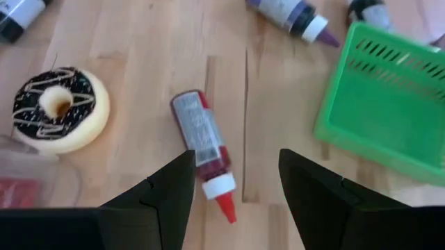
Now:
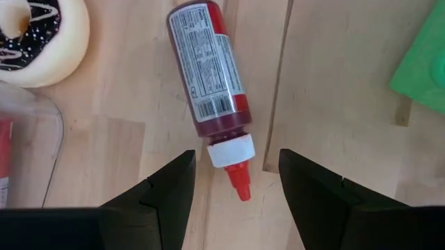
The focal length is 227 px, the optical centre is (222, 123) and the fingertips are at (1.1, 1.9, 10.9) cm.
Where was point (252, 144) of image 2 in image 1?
[233, 179]
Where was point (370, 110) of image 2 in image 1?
[305, 152]
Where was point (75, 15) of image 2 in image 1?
[103, 101]
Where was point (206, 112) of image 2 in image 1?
[201, 159]
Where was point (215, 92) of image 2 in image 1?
[206, 145]
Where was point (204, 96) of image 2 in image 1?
[199, 148]
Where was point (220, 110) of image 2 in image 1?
[210, 156]
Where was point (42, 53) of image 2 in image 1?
[77, 127]
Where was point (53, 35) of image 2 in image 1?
[87, 114]
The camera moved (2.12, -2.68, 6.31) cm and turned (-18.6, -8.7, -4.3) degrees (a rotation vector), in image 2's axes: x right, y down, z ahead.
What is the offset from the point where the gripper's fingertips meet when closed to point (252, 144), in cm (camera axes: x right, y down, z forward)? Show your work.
In image 1: (233, 179)
Lens distortion: small
Without the rotation = (233, 179) rotated by (18.6, 8.7, 4.3) degrees = (266, 106)
Disparity in y = 106 - 144 = -38 px
Pixels from centre = 106 - 123 = -17 px
Depth = (focal length * move down - pixels from centre * move ahead) / disparity = (227 * (-2.68) - (-17) * 6.31) / (-38) = (-608.36 - (-107.27)) / (-38) = -501.09 / (-38) = 13.2 cm
Right of the camera = (x - centre x) * depth / focal length = (252 - 222) * 13.2 / 227 = 1.7 cm
Down from the camera = (y - centre y) * depth / focal length = (144 - 123) * 13.2 / 227 = 1.2 cm
Offset = (right, down, depth) - fingertips = (1.7, 1.2, 13.2) - (1.1, 1.9, 10.9) = (0.6, -0.7, 2.3) cm
Would the fingertips close on that exact spot? no
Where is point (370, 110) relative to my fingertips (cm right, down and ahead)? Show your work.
In image 1: (305, 152)
Lens distortion: small
Without the rotation = (305, 152) rotated by (18.6, 8.7, 4.3) degrees = (348, 85)
Disparity in y = 85 - 110 = -25 px
Pixels from centre = 85 - 123 = -38 px
Depth = (focal length * move down - pixels from centre * move ahead) / disparity = (227 * (-2.68) - (-38) * 6.31) / (-25) = (-608.36 - (-239.78)) / (-25) = -368.58 / (-25) = 14.7 cm
Right of the camera = (x - centre x) * depth / focal length = (370 - 222) * 14.7 / 227 = 9.6 cm
Down from the camera = (y - centre y) * depth / focal length = (110 - 123) * 14.7 / 227 = -0.8 cm
Offset = (right, down, depth) - fingertips = (9.6, -0.8, 14.7) - (1.1, 1.9, 10.9) = (8.5, -2.7, 3.8) cm
Would the fingertips close on that exact spot? no
